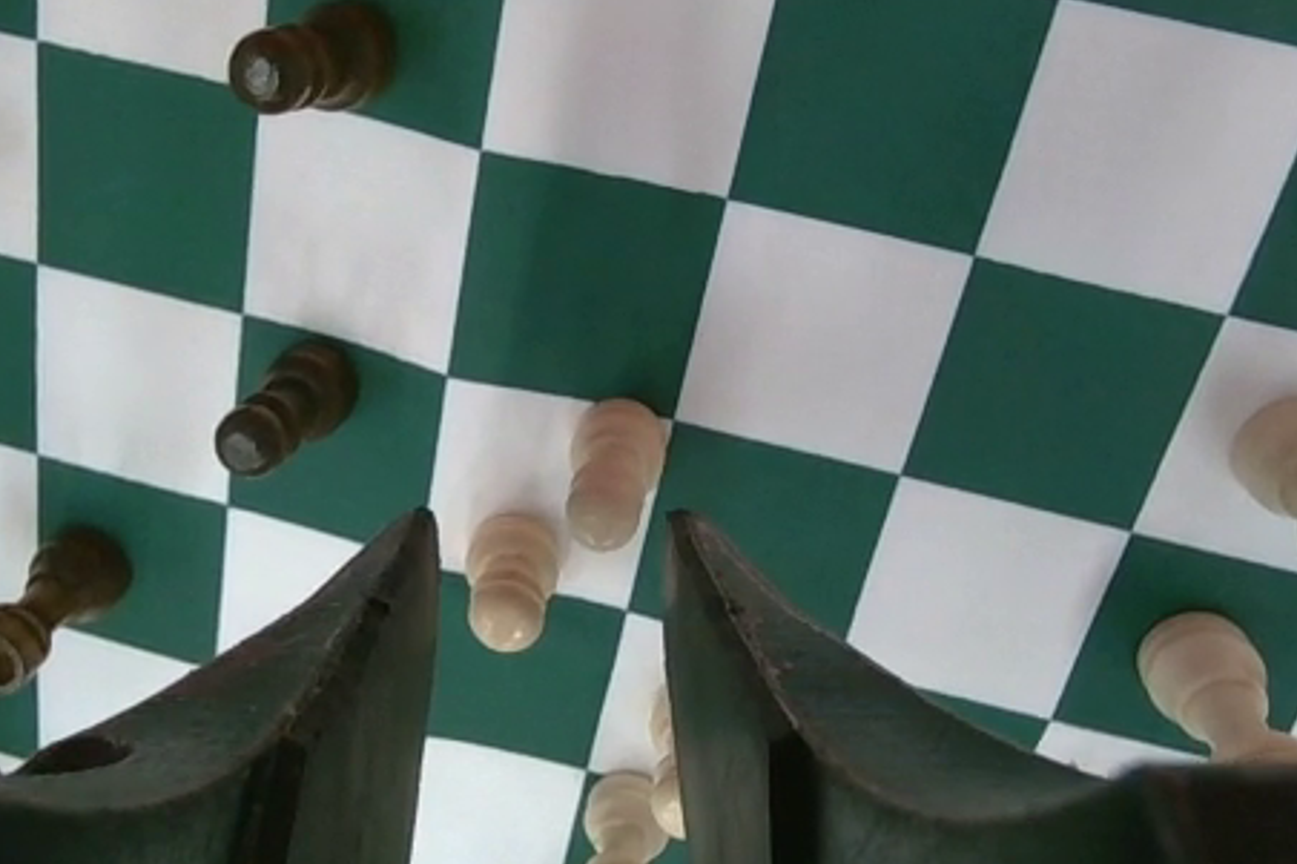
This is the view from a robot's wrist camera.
- When the dark brown pawn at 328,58 is dragged toward the photo's centre, which side of it trails, left or right?
- left
- If the picture stays fixed, which way must the frame move to put the dark brown pawn in the centre, left or right?
- left
- Sliding the board at 908,73 straight sideways out of the frame, which way is the longer trip, left or right?
- left
